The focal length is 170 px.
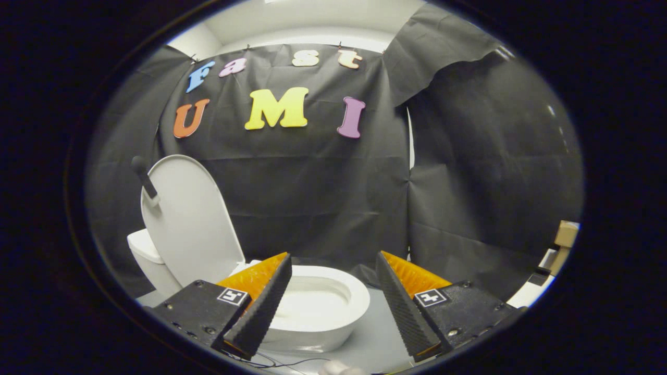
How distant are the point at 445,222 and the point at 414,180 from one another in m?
0.392

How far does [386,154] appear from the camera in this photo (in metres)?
1.032

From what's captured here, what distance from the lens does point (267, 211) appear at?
3.281 feet

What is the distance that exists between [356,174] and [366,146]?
0.717 feet

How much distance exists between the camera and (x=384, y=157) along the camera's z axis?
1.043 metres

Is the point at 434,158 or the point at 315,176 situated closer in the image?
the point at 434,158

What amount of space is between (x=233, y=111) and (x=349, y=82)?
0.826 m

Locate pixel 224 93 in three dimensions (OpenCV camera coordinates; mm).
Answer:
(-820, -798, 780)

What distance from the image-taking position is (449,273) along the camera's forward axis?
0.560 meters

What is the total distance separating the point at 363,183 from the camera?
109.2cm

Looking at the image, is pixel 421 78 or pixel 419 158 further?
pixel 419 158

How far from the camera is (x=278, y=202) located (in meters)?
1.007

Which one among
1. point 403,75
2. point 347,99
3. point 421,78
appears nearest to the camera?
point 421,78

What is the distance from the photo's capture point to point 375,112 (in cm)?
101.6

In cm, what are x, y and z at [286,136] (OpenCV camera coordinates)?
(-31.4, -37.4, 94.5)

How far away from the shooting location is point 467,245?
1.737 feet

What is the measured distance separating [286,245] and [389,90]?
56.48 inches
